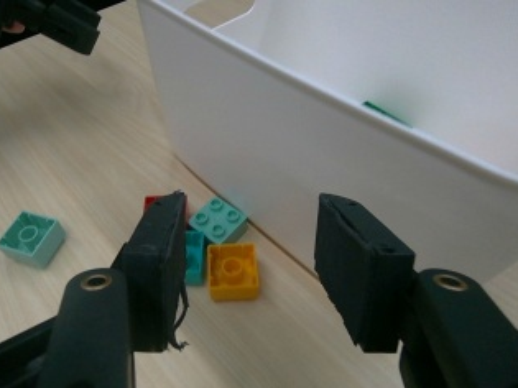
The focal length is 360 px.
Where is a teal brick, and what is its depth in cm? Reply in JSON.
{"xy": [28, 242], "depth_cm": 25.0}
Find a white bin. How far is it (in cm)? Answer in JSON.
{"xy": [268, 78], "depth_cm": 15.4}
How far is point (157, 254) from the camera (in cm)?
7.1
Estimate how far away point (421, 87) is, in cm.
28.7
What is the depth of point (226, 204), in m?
0.267
